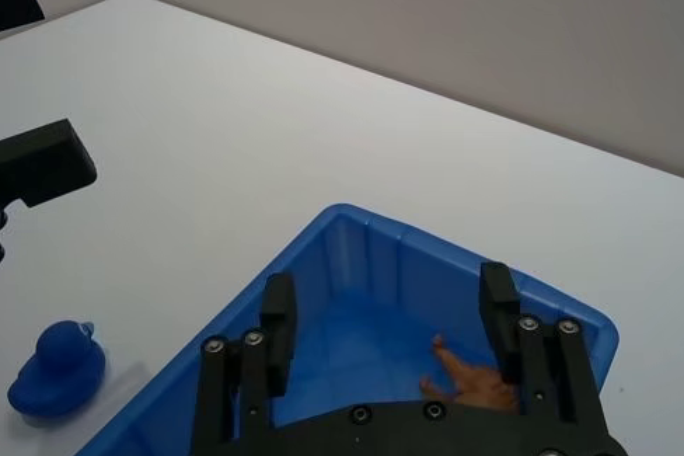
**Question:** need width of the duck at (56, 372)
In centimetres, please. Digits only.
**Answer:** 4.3

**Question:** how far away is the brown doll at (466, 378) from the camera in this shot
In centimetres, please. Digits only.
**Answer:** 29.3

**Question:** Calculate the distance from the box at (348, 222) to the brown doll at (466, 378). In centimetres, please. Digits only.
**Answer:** 11.1

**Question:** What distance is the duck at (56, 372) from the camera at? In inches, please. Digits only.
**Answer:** 12.3

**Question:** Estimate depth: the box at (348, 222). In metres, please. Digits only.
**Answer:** 0.341

